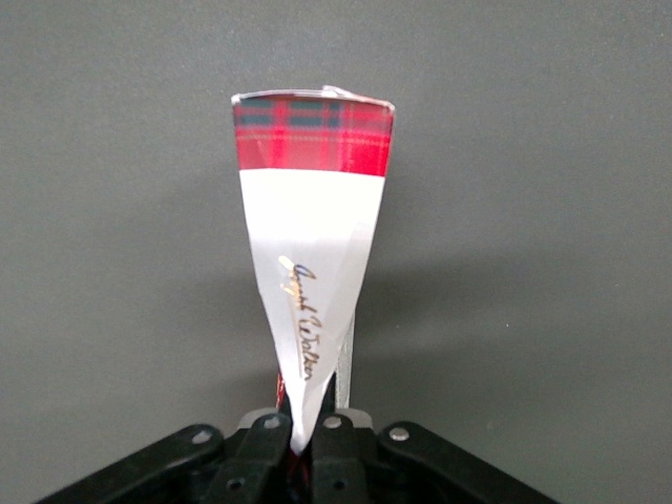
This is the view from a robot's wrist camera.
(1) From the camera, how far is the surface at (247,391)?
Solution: 0.23 m.
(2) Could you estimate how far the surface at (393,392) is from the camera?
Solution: 0.23 m.
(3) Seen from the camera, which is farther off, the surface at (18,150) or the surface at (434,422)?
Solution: The surface at (434,422).
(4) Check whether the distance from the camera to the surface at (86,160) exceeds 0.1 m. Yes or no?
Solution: Yes.
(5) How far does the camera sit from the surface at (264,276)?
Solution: 0.12 m.
